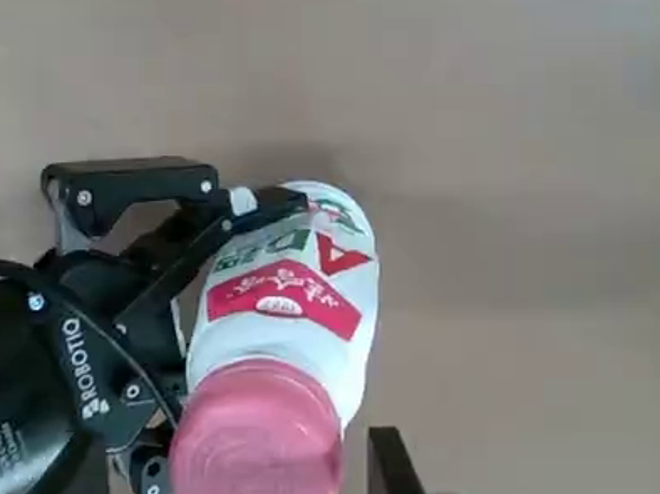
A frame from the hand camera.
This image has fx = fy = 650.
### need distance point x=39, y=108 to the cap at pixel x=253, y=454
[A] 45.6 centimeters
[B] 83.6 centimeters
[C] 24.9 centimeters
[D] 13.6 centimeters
C

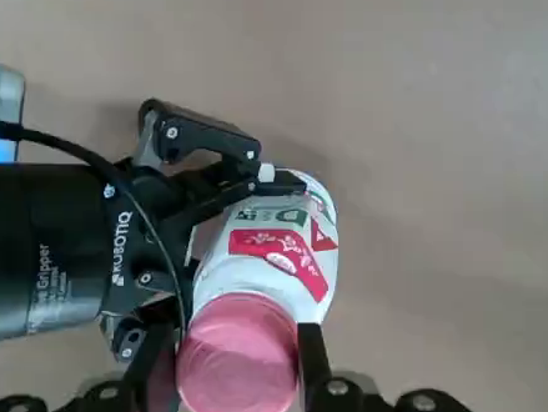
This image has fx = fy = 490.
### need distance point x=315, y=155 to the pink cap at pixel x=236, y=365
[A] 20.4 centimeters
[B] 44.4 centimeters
A

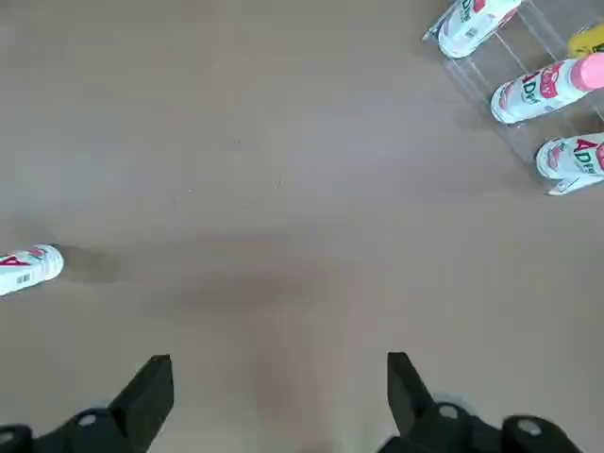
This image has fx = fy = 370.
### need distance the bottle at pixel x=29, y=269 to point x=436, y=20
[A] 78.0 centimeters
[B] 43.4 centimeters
A

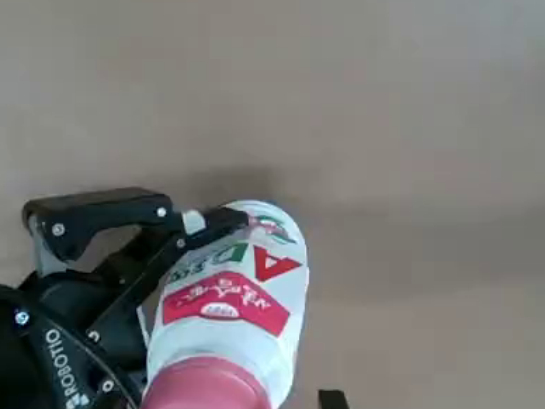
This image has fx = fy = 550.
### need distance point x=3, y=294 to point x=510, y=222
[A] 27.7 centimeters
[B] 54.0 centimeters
A

